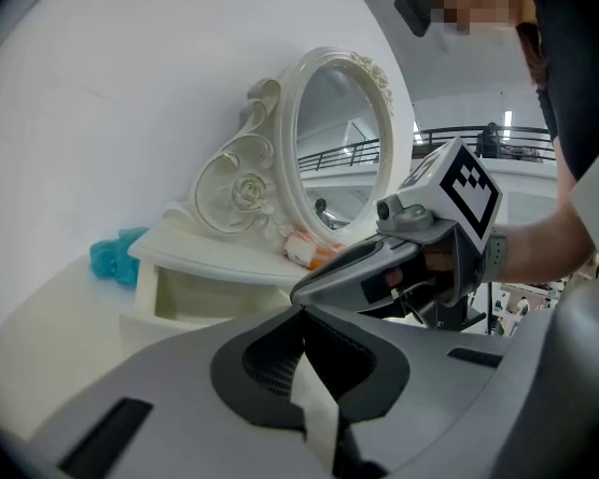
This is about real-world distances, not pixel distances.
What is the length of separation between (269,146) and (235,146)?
63 mm

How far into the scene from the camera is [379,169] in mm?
591

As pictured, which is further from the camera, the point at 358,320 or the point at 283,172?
the point at 283,172

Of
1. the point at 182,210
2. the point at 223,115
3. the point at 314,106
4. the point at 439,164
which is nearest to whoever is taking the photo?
the point at 439,164

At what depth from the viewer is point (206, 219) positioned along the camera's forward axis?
0.775ft

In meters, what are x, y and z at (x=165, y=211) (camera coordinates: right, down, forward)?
(-0.199, -0.039, 0.199)

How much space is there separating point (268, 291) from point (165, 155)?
0.27 m

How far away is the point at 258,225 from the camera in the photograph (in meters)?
0.30

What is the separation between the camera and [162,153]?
0.20 m

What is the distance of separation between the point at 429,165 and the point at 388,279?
0.321ft

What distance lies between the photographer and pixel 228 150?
0.23m

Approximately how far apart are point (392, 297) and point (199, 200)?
0.889 ft

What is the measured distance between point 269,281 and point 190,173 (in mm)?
227

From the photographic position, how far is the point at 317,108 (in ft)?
1.18

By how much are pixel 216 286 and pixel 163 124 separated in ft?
0.91

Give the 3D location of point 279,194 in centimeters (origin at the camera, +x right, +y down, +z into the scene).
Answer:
(-4.0, -9.0, 31.3)

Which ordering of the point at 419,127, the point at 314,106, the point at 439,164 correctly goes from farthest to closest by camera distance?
the point at 419,127
the point at 314,106
the point at 439,164

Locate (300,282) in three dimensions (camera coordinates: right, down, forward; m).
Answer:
(0.000, 0.037, 0.137)

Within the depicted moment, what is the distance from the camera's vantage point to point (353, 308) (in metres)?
0.12

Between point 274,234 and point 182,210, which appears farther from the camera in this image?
point 274,234

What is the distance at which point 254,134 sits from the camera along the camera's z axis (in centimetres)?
24.8

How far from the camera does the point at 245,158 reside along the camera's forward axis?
0.839 ft

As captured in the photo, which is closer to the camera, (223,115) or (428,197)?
(428,197)
